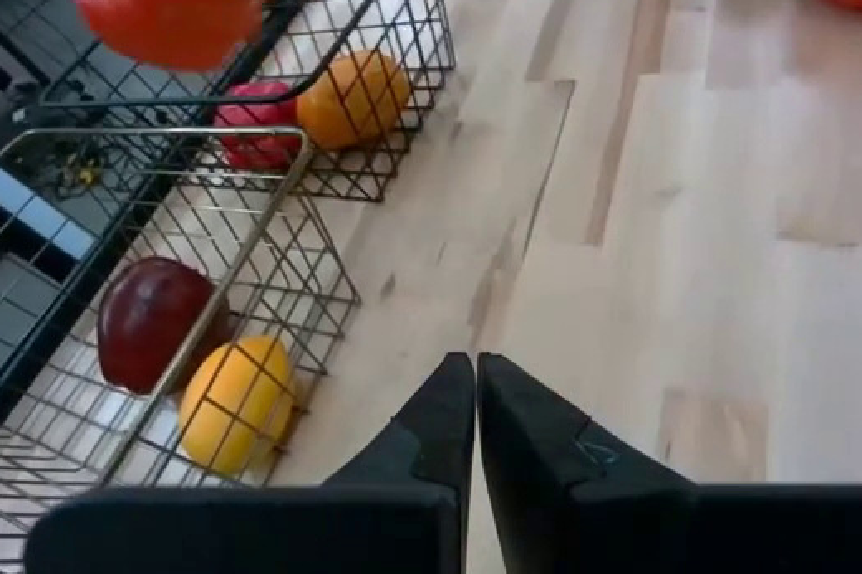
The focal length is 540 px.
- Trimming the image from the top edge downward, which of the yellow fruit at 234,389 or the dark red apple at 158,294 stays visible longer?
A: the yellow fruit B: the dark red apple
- A
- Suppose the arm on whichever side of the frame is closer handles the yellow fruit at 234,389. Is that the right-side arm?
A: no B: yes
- A
